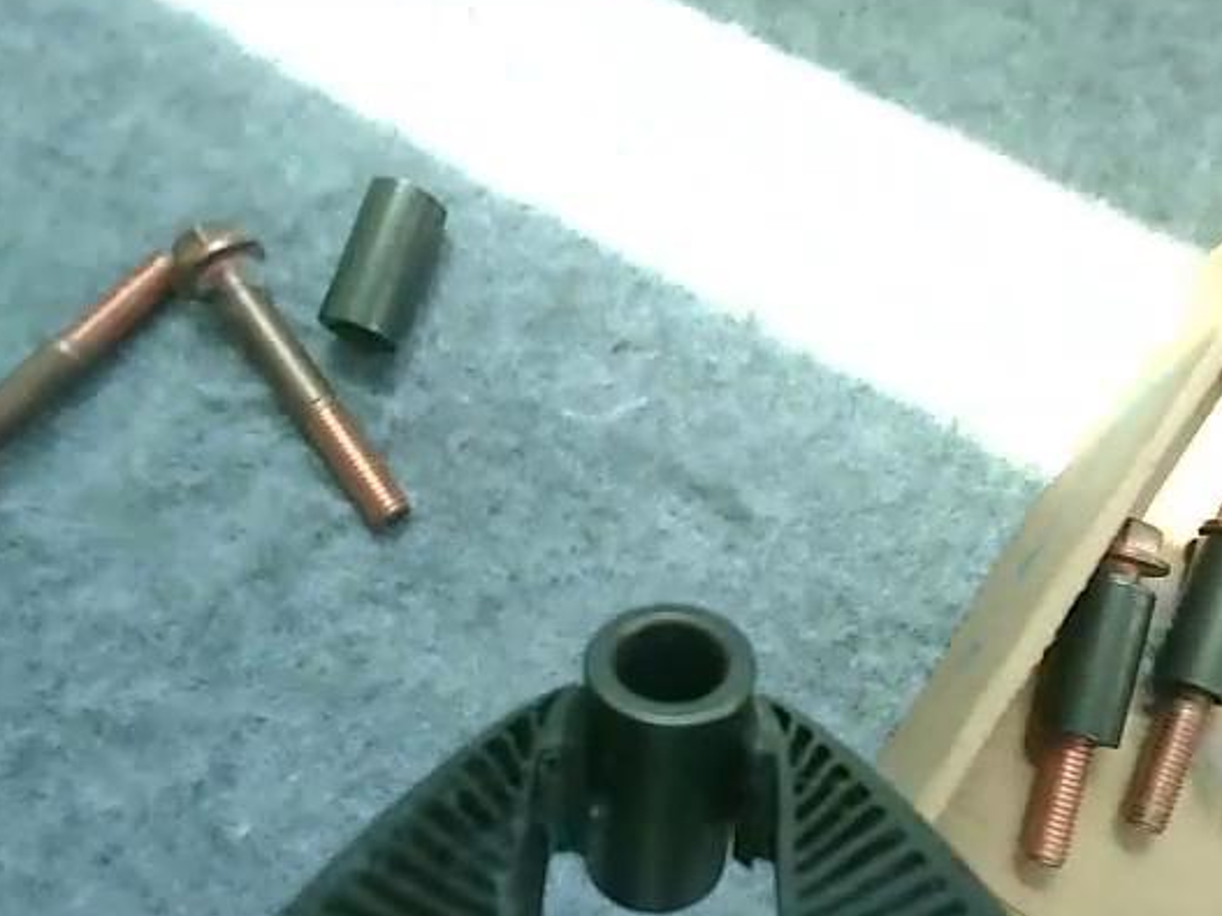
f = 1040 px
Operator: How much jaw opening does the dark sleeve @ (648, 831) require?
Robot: ~1.9 centimetres
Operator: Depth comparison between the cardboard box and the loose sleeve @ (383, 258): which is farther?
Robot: The loose sleeve
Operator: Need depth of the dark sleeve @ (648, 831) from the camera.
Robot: ~12.1 centimetres
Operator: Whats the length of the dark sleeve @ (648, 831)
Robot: ~3.9 centimetres
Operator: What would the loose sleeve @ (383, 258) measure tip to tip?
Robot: ~3.6 centimetres
